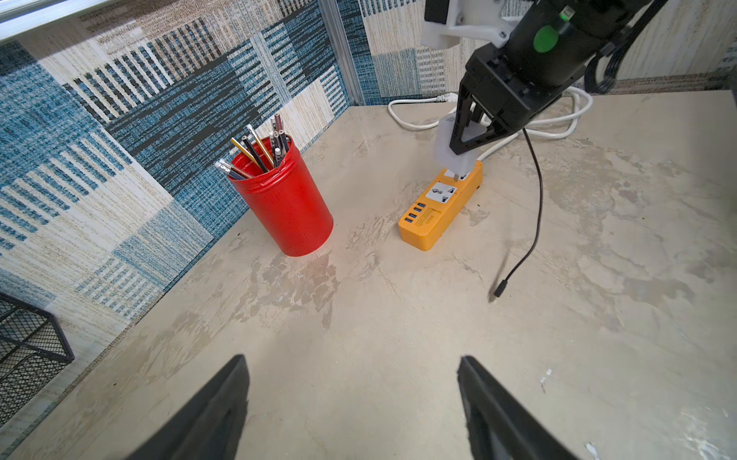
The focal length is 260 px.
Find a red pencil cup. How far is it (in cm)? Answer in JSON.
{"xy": [282, 197], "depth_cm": 35.4}
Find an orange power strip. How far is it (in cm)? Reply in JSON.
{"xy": [443, 198], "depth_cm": 36.5}
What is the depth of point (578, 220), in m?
0.314
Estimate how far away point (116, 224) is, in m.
0.436
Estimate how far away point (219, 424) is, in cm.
7.7
